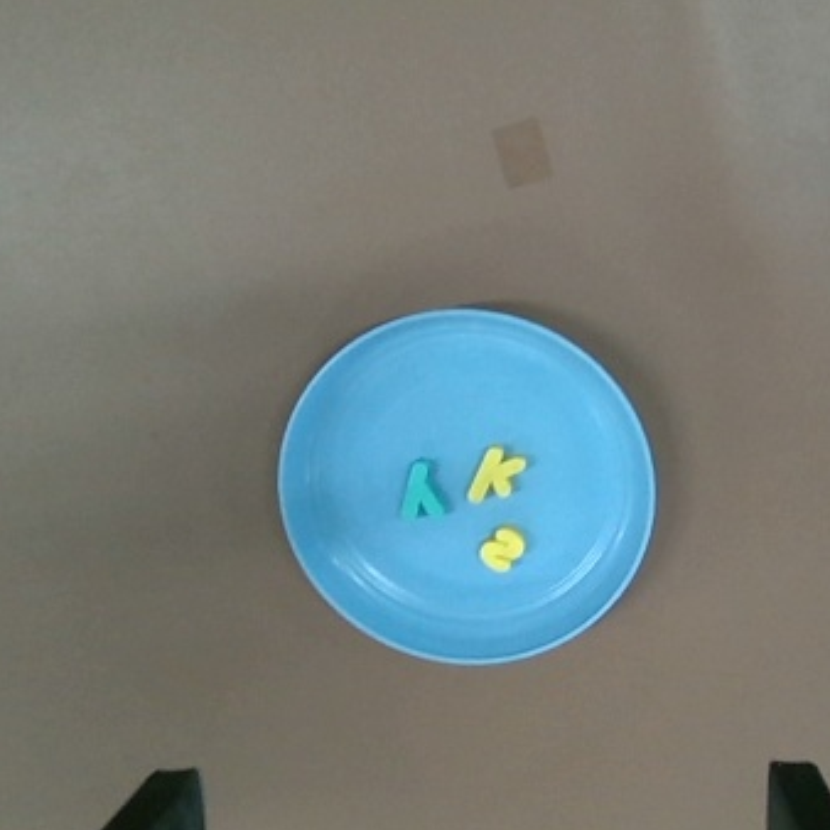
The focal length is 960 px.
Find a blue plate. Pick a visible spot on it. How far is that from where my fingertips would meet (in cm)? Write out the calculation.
Where the fingertips would meet: pixel (490, 783), depth ≈ 16.4 cm
Blue plate: pixel (391, 430), depth ≈ 50.9 cm
Forward = object depth − fingertip depth = 50.9 − 16.4 = 34.5 cm
Right of the fingertips ≈ -7.4 cm
Down from the fingertips ≈ -5.8 cm
Straight-line distance = √(forward² + right² + down²) = √(34.5² + (-7.4)² + (-5.8)²) = 35.8 cm
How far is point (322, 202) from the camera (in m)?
0.484
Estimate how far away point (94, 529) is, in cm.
54.0
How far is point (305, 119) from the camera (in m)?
0.473
